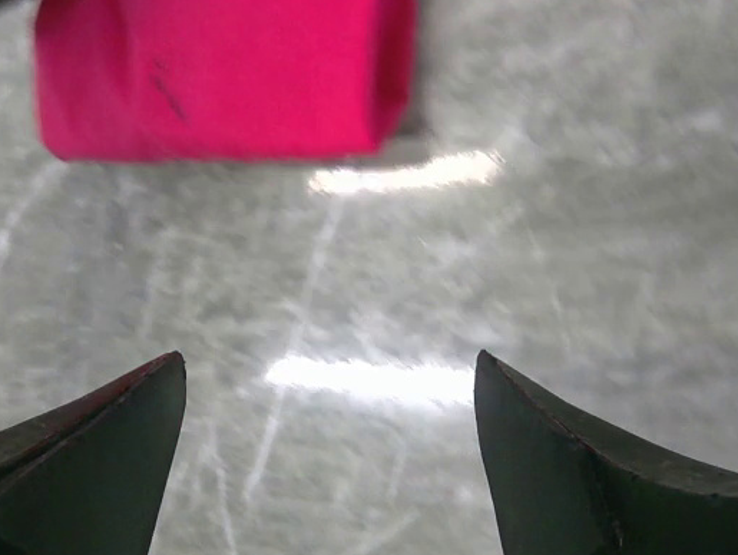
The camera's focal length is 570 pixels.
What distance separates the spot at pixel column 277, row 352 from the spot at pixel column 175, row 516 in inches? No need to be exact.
6 in
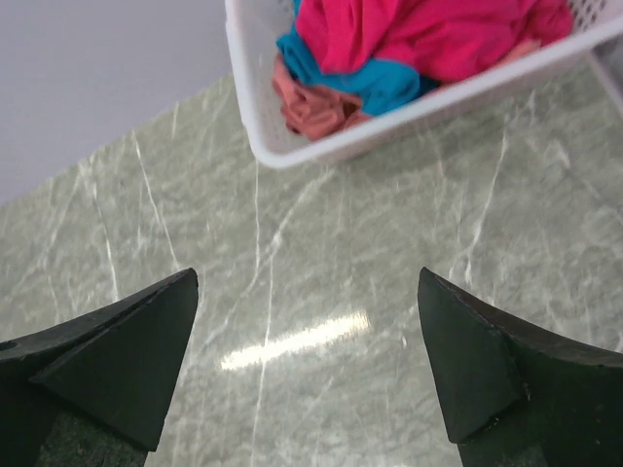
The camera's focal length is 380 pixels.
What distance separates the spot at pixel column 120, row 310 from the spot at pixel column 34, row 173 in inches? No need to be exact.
28 in
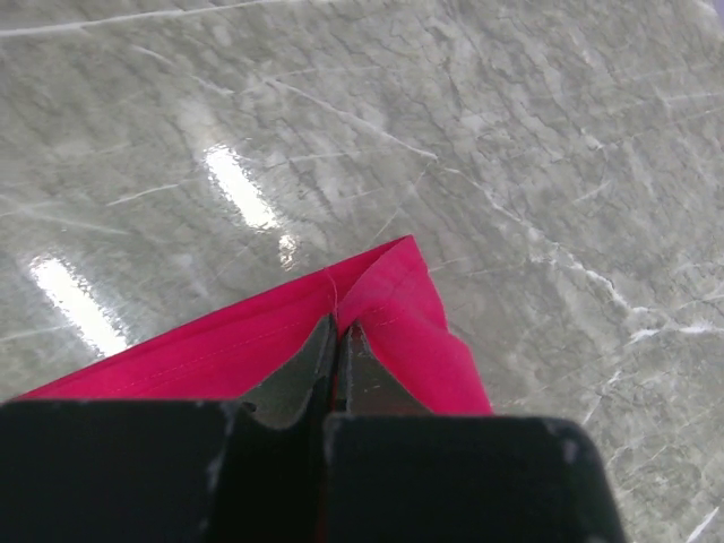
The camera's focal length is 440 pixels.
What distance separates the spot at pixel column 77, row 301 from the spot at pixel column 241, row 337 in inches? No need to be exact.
3 in
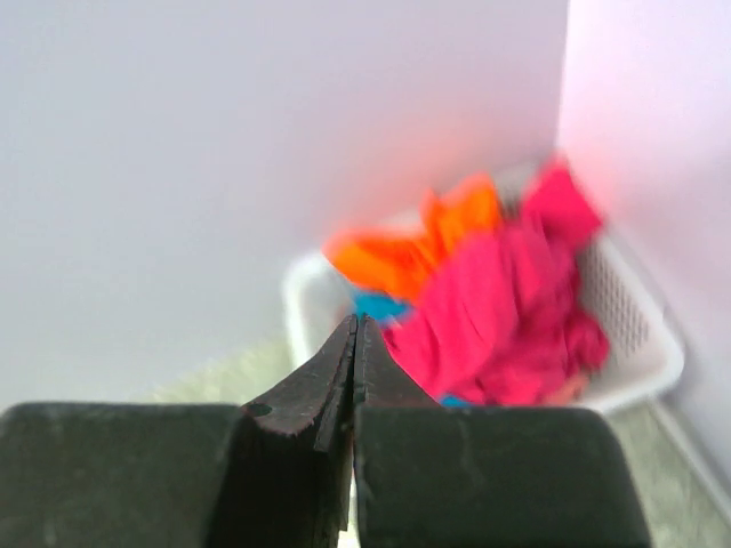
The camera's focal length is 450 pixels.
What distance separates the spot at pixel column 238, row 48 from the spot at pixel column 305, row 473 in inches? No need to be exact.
13 in
